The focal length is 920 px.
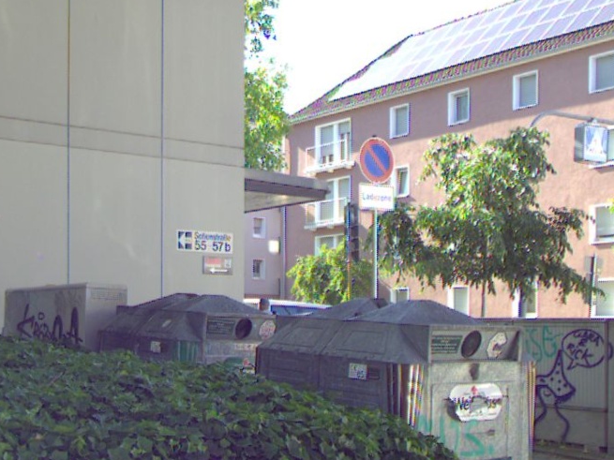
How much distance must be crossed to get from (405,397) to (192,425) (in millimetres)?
2077

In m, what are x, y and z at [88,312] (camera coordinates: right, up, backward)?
(-2.22, -0.80, -9.22)

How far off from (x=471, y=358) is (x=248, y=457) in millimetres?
2565

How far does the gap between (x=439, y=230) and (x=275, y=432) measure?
1450 centimetres

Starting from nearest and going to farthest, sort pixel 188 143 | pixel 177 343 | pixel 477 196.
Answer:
pixel 177 343 < pixel 188 143 < pixel 477 196

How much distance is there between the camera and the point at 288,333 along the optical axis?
6977 millimetres

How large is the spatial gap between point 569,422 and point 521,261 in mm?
7557

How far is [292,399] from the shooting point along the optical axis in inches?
212

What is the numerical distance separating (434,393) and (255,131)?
68.7 ft

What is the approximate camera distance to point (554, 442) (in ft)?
36.3

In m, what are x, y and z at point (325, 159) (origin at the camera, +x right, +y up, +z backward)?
(0.74, 3.41, -48.78)

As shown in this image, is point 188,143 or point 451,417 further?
point 188,143

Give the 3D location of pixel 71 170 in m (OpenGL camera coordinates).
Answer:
(-3.44, 0.87, -13.35)

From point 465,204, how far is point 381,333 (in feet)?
39.7

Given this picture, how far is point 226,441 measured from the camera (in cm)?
461

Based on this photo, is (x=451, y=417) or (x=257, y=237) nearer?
(x=451, y=417)

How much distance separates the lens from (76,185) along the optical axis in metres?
13.4

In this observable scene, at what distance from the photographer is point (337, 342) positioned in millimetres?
6611

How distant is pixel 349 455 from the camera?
5.09 meters

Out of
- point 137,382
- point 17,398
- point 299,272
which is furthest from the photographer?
point 299,272

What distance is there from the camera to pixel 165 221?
1445cm

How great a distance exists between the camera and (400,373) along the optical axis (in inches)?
248

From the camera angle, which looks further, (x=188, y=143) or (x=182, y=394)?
(x=188, y=143)
